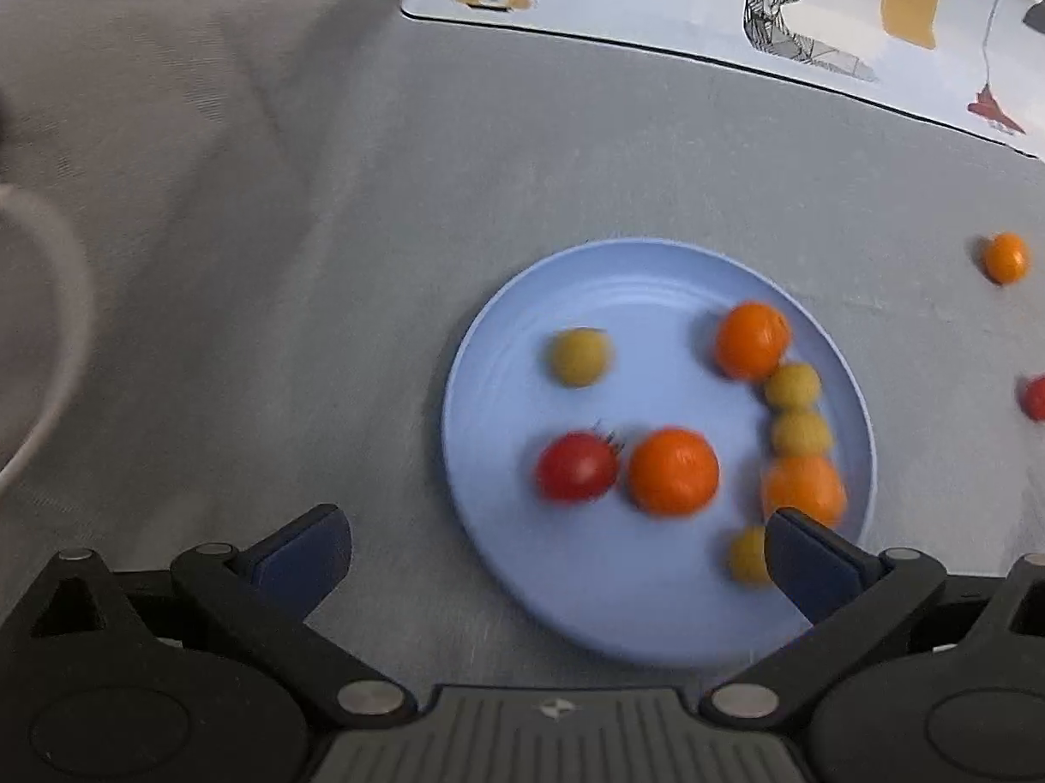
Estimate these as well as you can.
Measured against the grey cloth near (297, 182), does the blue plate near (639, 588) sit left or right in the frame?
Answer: right
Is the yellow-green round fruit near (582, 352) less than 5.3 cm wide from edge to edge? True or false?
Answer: True.
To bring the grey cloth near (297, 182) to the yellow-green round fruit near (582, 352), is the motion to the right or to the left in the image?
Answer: right
